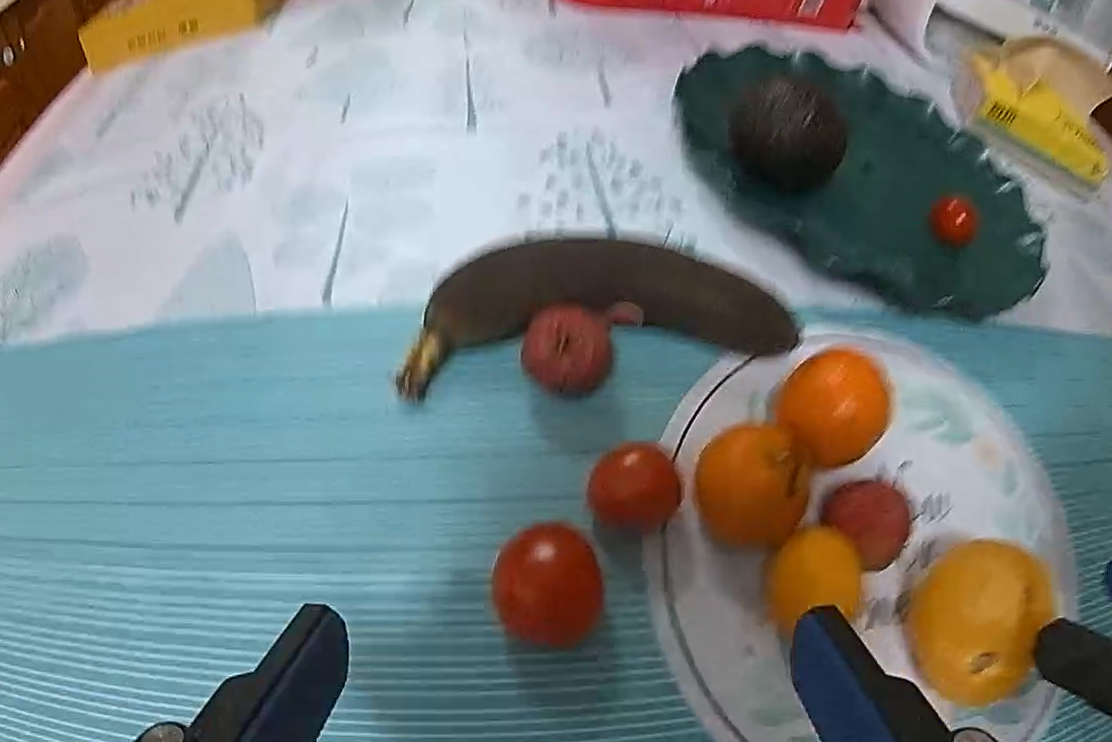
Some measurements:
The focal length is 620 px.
Not the length, the width: how wide is the cherry tomato at <635, 489>? Reply in plain English.
Answer: Width-wise, the cherry tomato at <635, 489> comes in at 2.9 cm.
Given the cherry tomato at <635, 489> and the avocado at <787, 128>, return the one farther from the camera. Reply in plain English.
Answer: Of the cherry tomato at <635, 489> and the avocado at <787, 128>, the more distant from the viewpoint is the avocado.
Estimate how far the avocado at <787, 128> lies from the cherry tomato at <635, 489> in the physical scene. Reply in plain English.
Answer: Straight-line distance, the cherry tomato at <635, 489> to the avocado at <787, 128>: 19.8 cm.
